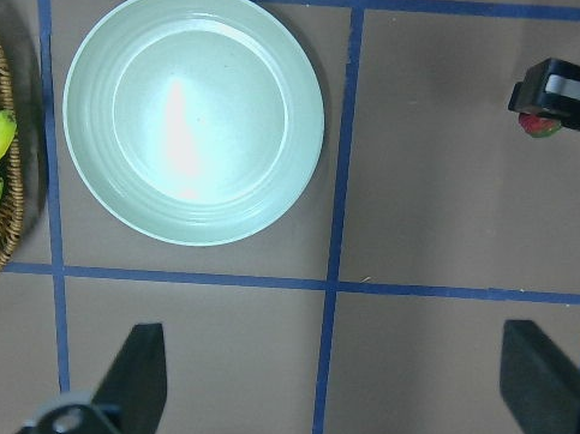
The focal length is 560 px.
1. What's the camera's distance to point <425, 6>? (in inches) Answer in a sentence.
The camera is separated from point <425, 6> by 16.5in.
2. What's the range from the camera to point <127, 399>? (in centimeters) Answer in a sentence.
Looking through the camera, point <127, 399> is about 11.5cm away.
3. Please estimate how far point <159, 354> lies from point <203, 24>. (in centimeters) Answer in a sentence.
The segment joining point <159, 354> and point <203, 24> has a length of 33.0cm.
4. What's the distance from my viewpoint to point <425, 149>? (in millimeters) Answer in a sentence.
Point <425, 149> has a depth from the camera of 453mm.
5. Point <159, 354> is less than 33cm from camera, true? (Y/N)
Y
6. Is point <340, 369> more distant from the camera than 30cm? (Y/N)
Y
